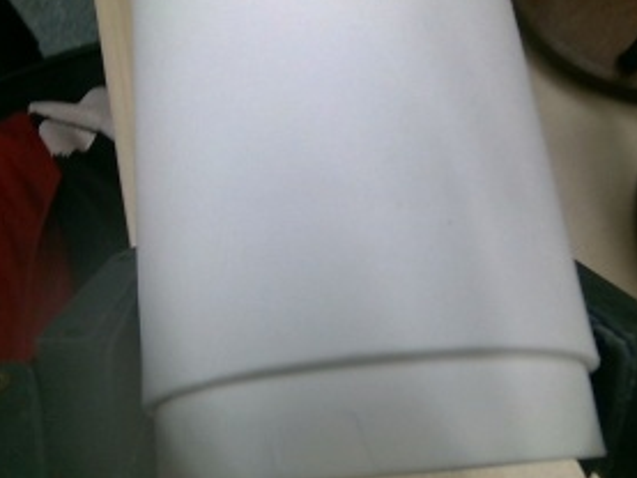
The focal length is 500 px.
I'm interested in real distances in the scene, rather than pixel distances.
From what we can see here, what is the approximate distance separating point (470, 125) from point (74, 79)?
1.318 feet

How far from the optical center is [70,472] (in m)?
0.062

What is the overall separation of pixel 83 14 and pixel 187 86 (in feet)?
4.036

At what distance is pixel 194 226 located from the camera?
0.207 feet

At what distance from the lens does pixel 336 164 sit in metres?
0.061

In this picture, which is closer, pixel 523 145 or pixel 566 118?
pixel 523 145

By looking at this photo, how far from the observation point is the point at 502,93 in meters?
0.071

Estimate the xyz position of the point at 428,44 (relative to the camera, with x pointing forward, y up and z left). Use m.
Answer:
(0.067, 0.026, -0.014)

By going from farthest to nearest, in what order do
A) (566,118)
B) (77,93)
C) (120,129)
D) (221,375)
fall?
(77,93), (120,129), (566,118), (221,375)

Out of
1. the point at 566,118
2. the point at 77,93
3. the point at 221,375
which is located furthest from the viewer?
the point at 77,93

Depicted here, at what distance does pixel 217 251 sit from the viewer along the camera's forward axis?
6.1 cm

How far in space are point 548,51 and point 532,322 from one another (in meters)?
0.154

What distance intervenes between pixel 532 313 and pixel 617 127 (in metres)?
0.148

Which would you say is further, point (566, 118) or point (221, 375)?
point (566, 118)

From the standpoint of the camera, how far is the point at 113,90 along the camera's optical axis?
8.39 inches

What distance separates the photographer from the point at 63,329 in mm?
65

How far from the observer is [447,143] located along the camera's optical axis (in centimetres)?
6.4

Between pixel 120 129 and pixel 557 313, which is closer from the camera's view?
pixel 557 313

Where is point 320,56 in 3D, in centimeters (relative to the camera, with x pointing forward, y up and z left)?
(6.4, 2.3, 0.0)

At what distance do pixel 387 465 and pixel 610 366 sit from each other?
3.8 centimetres

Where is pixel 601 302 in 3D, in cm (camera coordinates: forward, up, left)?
(7.8, -1.0, -4.3)

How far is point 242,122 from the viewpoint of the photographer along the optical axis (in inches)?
2.50
